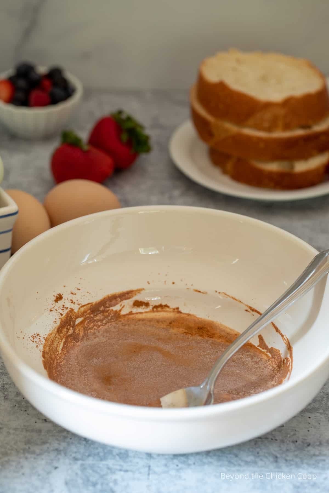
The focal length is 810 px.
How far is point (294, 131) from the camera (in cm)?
65.0
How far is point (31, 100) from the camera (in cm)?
70.3
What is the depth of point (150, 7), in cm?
78.9
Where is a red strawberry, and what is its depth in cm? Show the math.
Position in the image: (80, 160)
Edge pixels: (53, 154), (113, 169)
Span in the image = √((113 - 53)² + (169 - 154)²) = 62 px
Actual span ≈ 4.9 cm
Depth = focal length · actual span / span in the image = 810 · 4.9 / 62 = 64.0 cm
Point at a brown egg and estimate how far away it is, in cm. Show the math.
Position in the image: (78, 200)
Edge pixels: (44, 205), (115, 195)
Span in the image = √((115 - 44)² + (205 - 195)²) = 72 px
Actual span ≈ 5.0 cm
Depth = focal length · actual span / span in the image = 810 · 5.0 / 72 = 56.2 cm
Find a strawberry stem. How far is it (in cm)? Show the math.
Position in the image: (132, 132)
Edge pixels: (116, 111), (147, 152)
Span in the image = √((147 - 116)² + (152 - 111)²) = 51 px
Actual span ≈ 4.2 cm
Depth = focal length · actual span / span in the image = 810 · 4.2 / 51 = 66.7 cm
